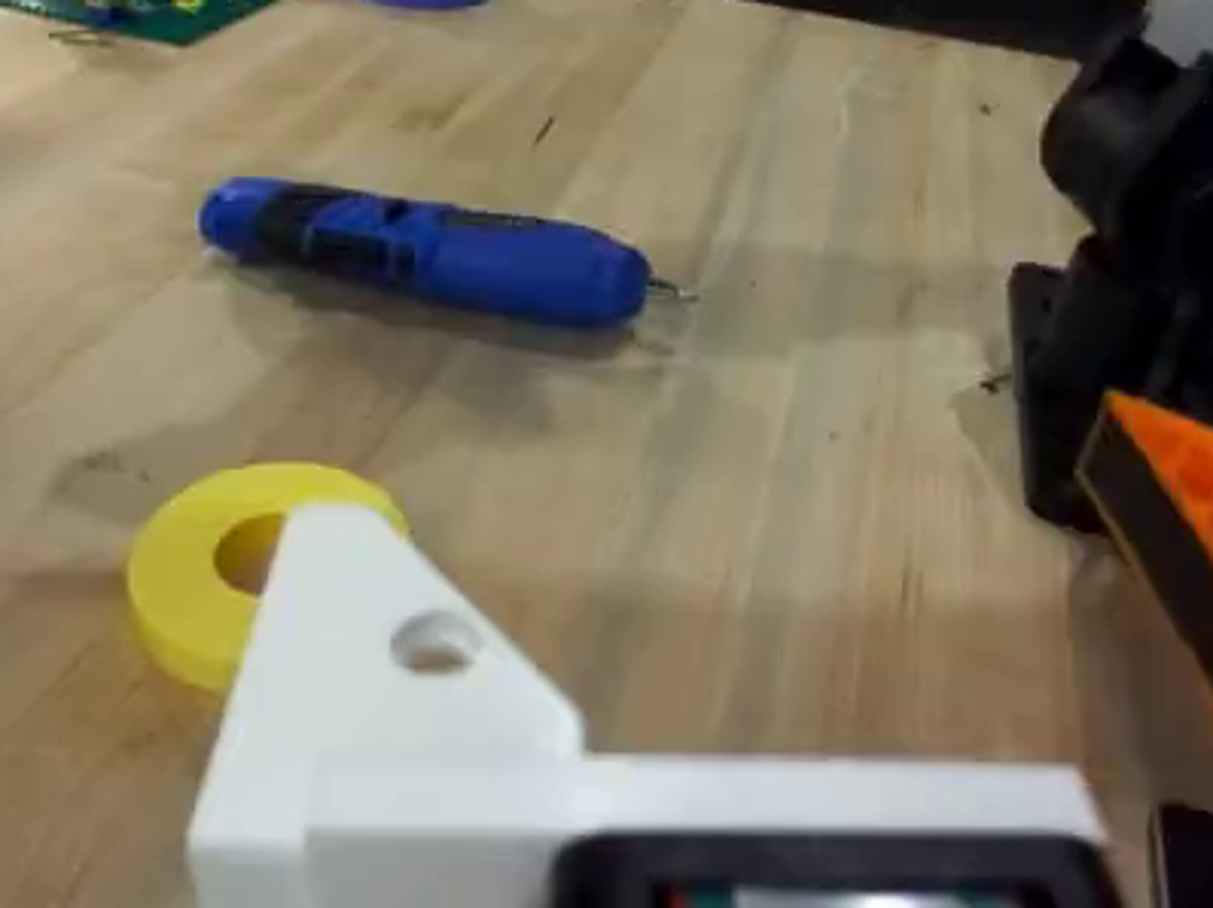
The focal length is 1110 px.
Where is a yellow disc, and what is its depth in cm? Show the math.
Location: (236, 559)
Edge pixels: (144, 641), (342, 469)
Apparent span = √((342 - 144)² + (641 - 469)²) = 262 px
Physical span ≈ 8.7 cm
Depth = focal length · physical span / apparent span = 1110 · 8.7 / 262 = 36.9 cm
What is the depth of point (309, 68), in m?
0.727
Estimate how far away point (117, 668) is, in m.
0.334
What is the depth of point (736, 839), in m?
0.093
